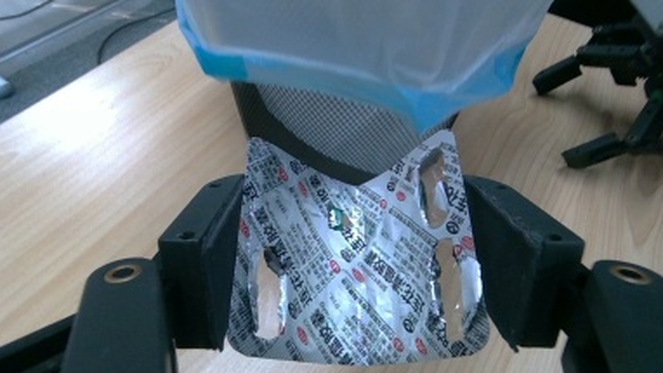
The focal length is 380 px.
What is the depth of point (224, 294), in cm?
8.8
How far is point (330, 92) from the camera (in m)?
0.179
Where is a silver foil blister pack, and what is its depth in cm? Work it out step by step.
Pixel: (363, 247)
Endpoints: (238, 255), (472, 245)
Apparent size = √((472 - 238)² + (255 - 245)²) = 234 px
Real size ≈ 6.0 cm
Depth = focal length · real size / apparent size = 380 · 6.0 / 234 = 9.7 cm
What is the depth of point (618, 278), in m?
0.068
